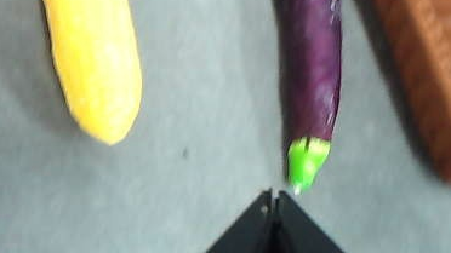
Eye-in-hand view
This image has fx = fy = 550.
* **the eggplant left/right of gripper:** Right.
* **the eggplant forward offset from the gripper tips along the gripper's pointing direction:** 22 centimeters.
